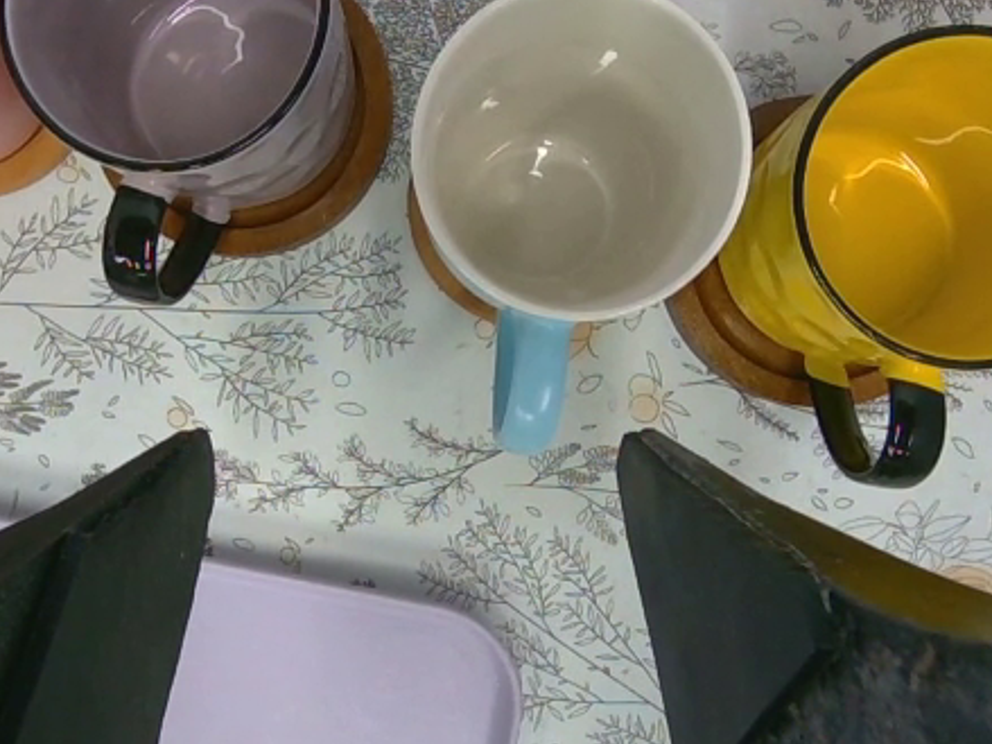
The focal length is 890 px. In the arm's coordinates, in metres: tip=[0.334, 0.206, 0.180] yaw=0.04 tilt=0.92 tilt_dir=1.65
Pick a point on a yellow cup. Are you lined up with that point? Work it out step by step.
Yellow cup: pixel (936, 220)
Spot straight below the gripper: (443, 415)
Offset right in the image ≈ 0.170 m
Offset up in the image ≈ 0.067 m
Image right, in the arm's axes = (cos(yaw), sin(yaw)) = (cos(0.04), sin(0.04)) = (0.999, 0.040)
Image up, in the arm's axes = (-sin(yaw), cos(yaw)) = (-0.040, 0.999)
Move = offset right * image right + offset up * image up = 0.170 * (0.999, 0.040) + 0.067 * (-0.040, 0.999) = (0.167, 0.074) m
Goal = tip + move = (0.334, 0.206) + (0.167, 0.074) = (0.501, 0.280) m
Distance to move = sqrt(0.167^2 + 0.074^2) = 0.183 m
Lined up (within 0.02 m)? 0.183 >= 0.02, so no
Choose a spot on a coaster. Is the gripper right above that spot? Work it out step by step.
Coaster: pixel (731, 344)
Spot straight below the gripper: (443, 415)
Offset right in the image ≈ 0.101 m
Offset up in the image ≈ 0.025 m
Image right, in the arm's axes = (cos(yaw), sin(yaw)) = (cos(0.04), sin(0.04)) = (0.999, 0.040)
Image up, in the arm's axes = (-sin(yaw), cos(yaw)) = (-0.040, 0.999)
Move = offset right * image right + offset up * image up = 0.101 * (0.999, 0.040) + 0.025 * (-0.040, 0.999) = (0.100, 0.029) m
Goal = tip + move = (0.334, 0.206) + (0.100, 0.029) = (0.434, 0.235) m
Distance to move = sqrt(0.100^2 + 0.029^2) = 0.104 m
Lined up (within 0.02 m)? 0.104 >= 0.02, so no
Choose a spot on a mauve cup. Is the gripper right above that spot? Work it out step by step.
Mauve cup: pixel (172, 26)
Spot straight below the gripper: (443, 415)
Offset right in the image ≈ -0.093 m
Offset up in the image ≈ 0.136 m
Image right, in the arm's axes = (cos(yaw), sin(yaw)) = (cos(0.04), sin(0.04)) = (0.999, 0.040)
Image up, in the arm's axes = (-sin(yaw), cos(yaw)) = (-0.040, 0.999)
Move = offset right * image right + offset up * image up = -0.093 * (0.999, 0.040) + 0.136 * (-0.040, 0.999) = (-0.098, 0.132) m
Goal = tip + move = (0.334, 0.206) + (-0.098, 0.132) = (0.236, 0.338) m
Distance to move = sqrt((-0.098)^2 + 0.132^2) = 0.164 m
Lined up (within 0.02 m)? 0.164 >= 0.02, so no
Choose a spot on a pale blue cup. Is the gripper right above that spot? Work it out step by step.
Pale blue cup: pixel (579, 130)
Spot straight below the gripper: (443, 415)
Offset right in the image ≈ 0.047 m
Offset up in the image ≈ 0.095 m
Image right, in the arm's axes = (cos(yaw), sin(yaw)) = (cos(0.04), sin(0.04)) = (0.999, 0.040)
Image up, in the arm's axes = (-sin(yaw), cos(yaw)) = (-0.040, 0.999)
Move = offset right * image right + offset up * image up = 0.047 * (0.999, 0.040) + 0.095 * (-0.040, 0.999) = (0.043, 0.097) m
Goal = tip + move = (0.334, 0.206) + (0.043, 0.097) = (0.377, 0.303) m
Distance to move = sqrt(0.043^2 + 0.097^2) = 0.106 m
Lined up (within 0.02 m)? 0.106 >= 0.02, so no
